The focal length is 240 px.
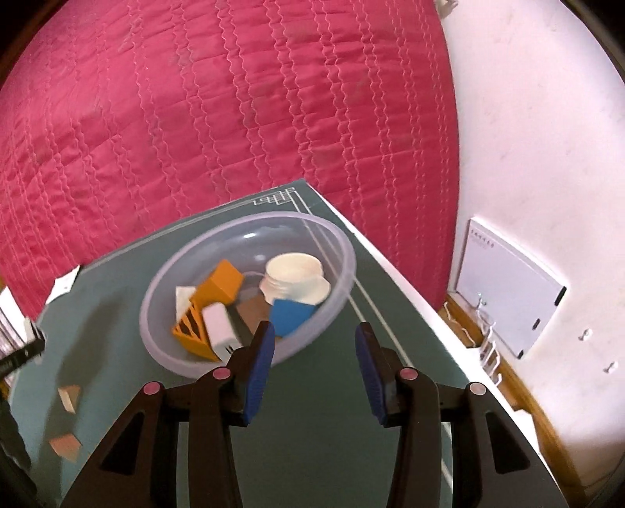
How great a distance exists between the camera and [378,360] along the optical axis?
8.4cm

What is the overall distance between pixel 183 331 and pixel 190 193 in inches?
15.37

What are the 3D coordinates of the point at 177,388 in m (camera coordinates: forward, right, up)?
(0.070, -0.050, -0.046)

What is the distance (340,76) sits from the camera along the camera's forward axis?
0.404m

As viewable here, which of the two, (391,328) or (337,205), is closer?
(391,328)

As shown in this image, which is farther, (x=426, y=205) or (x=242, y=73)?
(x=426, y=205)

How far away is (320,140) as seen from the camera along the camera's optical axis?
0.479 m

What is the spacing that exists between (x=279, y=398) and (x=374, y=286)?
0.429ft

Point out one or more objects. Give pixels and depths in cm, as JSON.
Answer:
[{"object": "white block", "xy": [221, 325], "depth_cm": 17.4}, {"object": "blue block", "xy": [291, 314], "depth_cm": 17.4}, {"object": "orange block", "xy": [221, 283], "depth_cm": 21.3}]

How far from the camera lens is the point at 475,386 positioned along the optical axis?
0.063 m

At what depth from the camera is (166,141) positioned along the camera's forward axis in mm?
384

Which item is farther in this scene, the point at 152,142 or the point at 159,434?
the point at 152,142

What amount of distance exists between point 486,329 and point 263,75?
39.48 inches

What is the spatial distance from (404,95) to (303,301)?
562mm

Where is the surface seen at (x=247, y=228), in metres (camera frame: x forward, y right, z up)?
(0.304, -0.086, 0.047)

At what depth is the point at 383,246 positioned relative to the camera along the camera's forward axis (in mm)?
662

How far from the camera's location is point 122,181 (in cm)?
38.8

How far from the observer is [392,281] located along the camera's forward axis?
22.3cm
